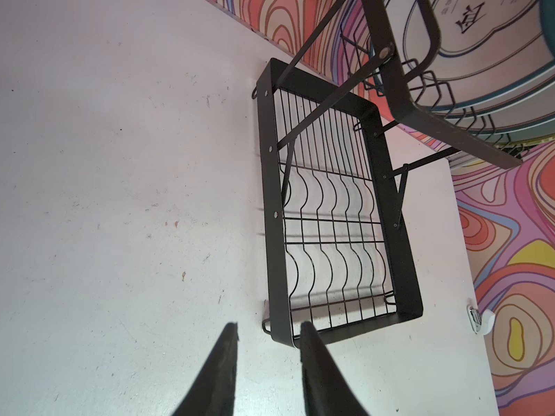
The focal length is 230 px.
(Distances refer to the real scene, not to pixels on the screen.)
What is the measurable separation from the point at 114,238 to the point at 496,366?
93.6 cm

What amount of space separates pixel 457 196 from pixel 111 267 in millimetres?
999

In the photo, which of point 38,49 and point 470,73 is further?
point 38,49

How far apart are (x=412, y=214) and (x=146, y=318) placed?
0.615 meters

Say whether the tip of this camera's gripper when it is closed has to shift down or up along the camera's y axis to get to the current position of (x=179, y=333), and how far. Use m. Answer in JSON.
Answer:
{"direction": "down", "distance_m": 0.091}

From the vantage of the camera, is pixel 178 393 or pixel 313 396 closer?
pixel 313 396

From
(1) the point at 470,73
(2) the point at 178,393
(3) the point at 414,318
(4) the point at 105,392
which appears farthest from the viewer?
(3) the point at 414,318

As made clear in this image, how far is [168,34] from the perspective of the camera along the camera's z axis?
0.372m

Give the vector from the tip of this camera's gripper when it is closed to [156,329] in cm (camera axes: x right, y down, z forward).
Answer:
(-13.6, 8.2, 17.2)

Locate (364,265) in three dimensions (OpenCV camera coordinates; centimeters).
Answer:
(16.2, 10.1, 44.5)

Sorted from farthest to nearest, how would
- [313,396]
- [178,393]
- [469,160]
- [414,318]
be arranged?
[469,160]
[414,318]
[178,393]
[313,396]

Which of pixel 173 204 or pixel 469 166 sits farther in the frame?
pixel 469 166

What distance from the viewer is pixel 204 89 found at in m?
0.380

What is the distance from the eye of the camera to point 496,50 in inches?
7.84

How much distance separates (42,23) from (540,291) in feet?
3.595

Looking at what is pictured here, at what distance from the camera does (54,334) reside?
0.729 ft

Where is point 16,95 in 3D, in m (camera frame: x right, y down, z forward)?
(-0.295, -0.119, 0.251)

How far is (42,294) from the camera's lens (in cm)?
22.5

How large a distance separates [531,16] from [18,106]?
0.497 metres

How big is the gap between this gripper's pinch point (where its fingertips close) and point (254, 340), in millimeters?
258

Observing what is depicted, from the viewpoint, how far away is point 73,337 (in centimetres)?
22.9

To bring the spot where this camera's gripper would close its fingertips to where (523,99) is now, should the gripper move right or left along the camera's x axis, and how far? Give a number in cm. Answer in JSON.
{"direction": "right", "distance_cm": 21.7}

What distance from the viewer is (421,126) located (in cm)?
20.6

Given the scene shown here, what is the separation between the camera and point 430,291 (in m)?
0.563

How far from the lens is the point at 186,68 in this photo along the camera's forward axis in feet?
1.224

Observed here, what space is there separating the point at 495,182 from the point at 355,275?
653mm

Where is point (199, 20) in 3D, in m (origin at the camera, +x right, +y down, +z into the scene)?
(-0.142, -0.318, 0.413)
